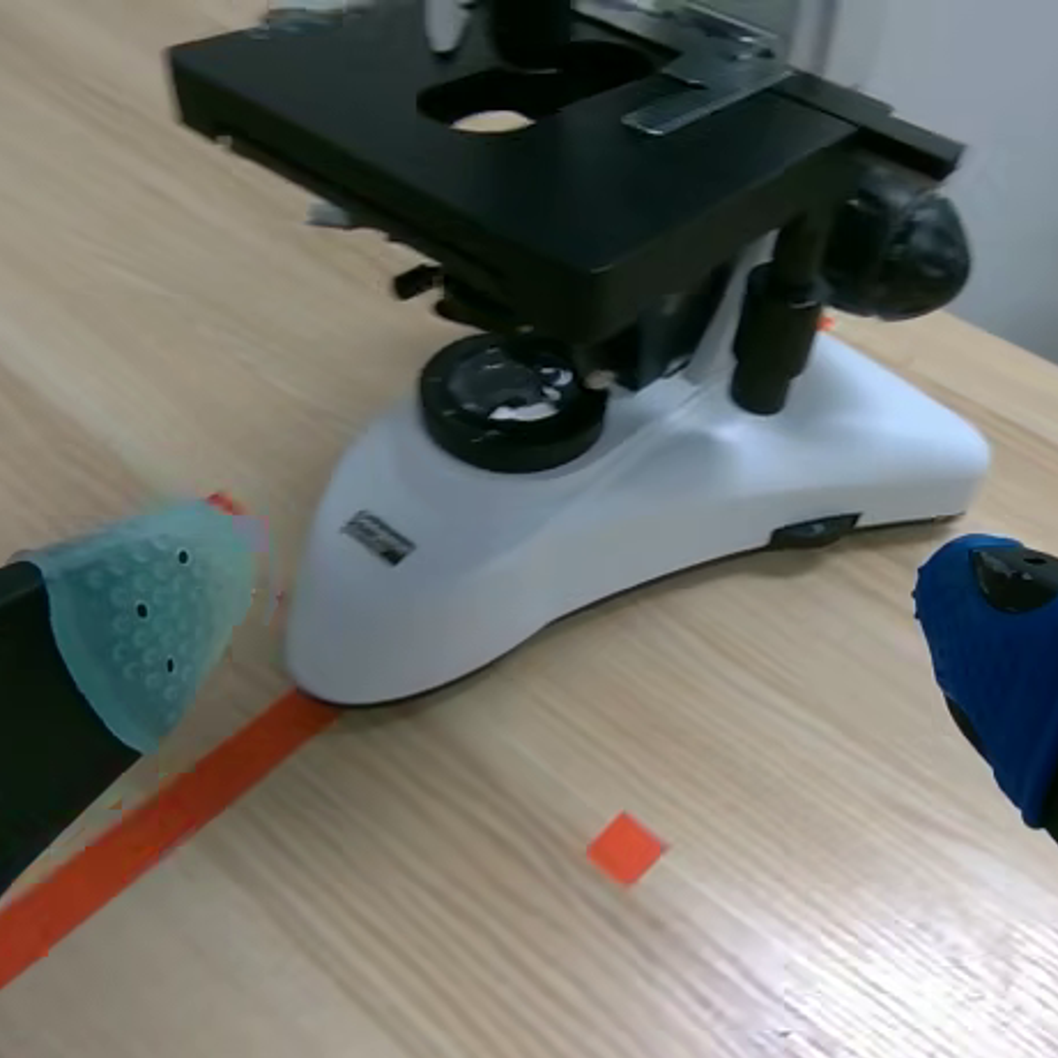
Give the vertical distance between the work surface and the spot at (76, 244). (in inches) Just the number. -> 0.0
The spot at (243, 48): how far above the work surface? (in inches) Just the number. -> 7.2
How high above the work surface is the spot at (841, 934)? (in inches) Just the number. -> 0.0
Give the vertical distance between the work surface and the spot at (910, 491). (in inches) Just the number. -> 1.1
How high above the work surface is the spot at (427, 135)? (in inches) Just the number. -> 7.2
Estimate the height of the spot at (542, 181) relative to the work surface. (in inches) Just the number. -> 7.2
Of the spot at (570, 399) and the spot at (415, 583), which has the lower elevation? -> spot at (415, 583)
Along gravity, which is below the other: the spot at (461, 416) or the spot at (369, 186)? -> spot at (461, 416)
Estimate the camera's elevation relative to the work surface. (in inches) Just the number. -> 10.8
